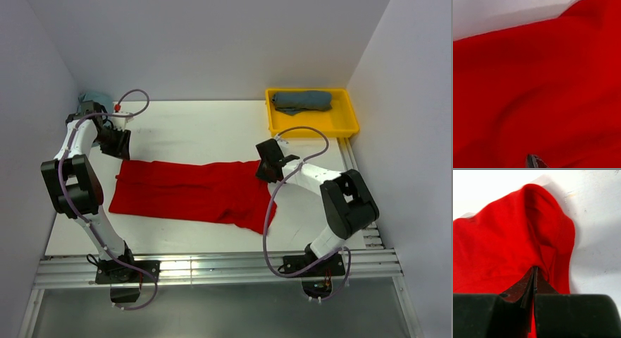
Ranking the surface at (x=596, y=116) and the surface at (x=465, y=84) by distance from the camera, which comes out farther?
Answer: surface at (x=596, y=116)
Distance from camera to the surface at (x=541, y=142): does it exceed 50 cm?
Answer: no
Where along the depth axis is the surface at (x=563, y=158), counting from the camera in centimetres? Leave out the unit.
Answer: 24.8
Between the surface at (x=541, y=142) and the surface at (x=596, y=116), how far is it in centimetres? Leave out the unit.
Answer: 4.4
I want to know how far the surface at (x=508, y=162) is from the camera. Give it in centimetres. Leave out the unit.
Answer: 23.2
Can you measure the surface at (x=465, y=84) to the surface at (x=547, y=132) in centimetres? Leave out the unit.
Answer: 6.9
